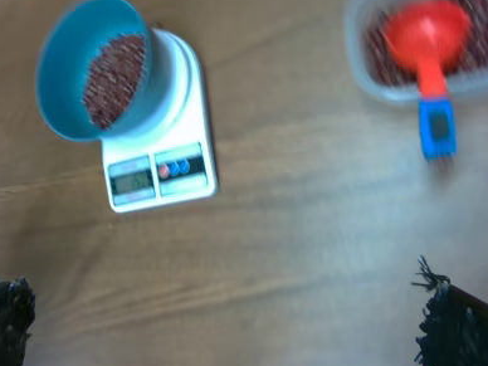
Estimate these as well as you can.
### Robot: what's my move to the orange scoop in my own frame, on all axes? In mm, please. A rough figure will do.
Reaching the orange scoop means the fingers travel 170 millimeters to the right, 24 millimeters up and 301 millimeters forward.

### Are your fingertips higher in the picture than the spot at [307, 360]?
Yes.

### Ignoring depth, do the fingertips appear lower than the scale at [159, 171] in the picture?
Yes.

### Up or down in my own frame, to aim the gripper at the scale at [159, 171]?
In the gripper frame, pointing straight at the scale at [159, 171] requires the gripper to move down.

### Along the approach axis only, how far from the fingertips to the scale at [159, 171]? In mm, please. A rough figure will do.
Depth-wise, along the approach, the scale at [159, 171] lies in front of the fingers by 370 millimeters.

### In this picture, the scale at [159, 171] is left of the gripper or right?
The lateral correction needed for the scale at [159, 171] is to the left.

